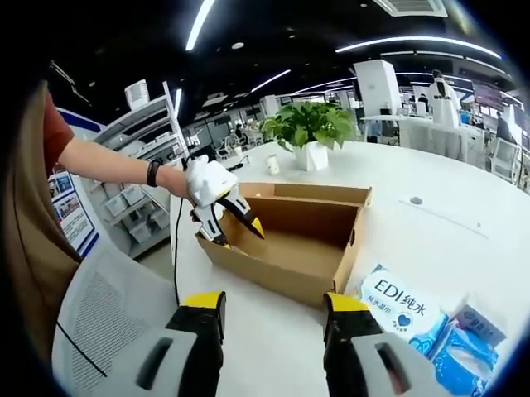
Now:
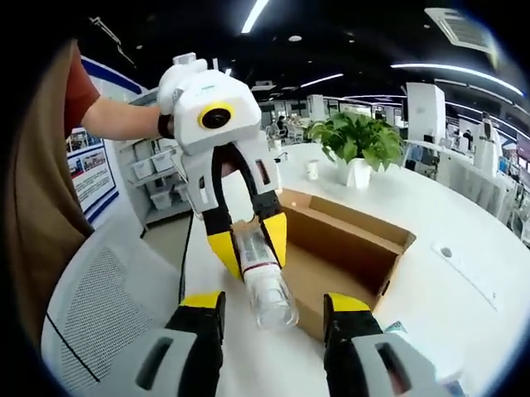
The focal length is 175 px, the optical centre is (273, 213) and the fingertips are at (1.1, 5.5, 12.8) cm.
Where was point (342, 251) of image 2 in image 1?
[308, 221]
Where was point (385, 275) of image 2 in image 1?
[352, 230]
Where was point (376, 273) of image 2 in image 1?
[343, 230]
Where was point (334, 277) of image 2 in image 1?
[307, 247]
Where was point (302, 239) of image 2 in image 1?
[273, 223]
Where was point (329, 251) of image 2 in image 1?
[297, 225]
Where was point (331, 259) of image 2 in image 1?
[302, 232]
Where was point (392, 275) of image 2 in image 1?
[357, 224]
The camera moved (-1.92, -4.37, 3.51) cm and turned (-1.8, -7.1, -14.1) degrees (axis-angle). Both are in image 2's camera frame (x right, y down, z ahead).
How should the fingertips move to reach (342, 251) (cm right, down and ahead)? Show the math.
Same point in image 1: (308, 221)
Lens distortion: too large to triangulate
Estimated depth ~ 30.8 cm
Right of the camera ~ 13.0 cm
Down from the camera ~ 7.2 cm
From the fingertips = (right, down, depth) - fingertips = (13.0, 7.2, 30.8) - (1.1, 5.5, 12.8) = (11.9, 1.7, 18.0) cm
Between the fingers? no
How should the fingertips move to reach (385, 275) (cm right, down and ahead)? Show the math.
Same point in image 1: (352, 230)
Lens distortion: too large to triangulate
Estimated depth ~ 23.7 cm
Right of the camera ~ 18.8 cm
Down from the camera ~ 10.5 cm
From the fingertips = (right, down, depth) - fingertips = (18.8, 10.5, 23.7) - (1.1, 5.5, 12.8) = (17.7, 5.0, 10.9) cm
Between the fingers? no
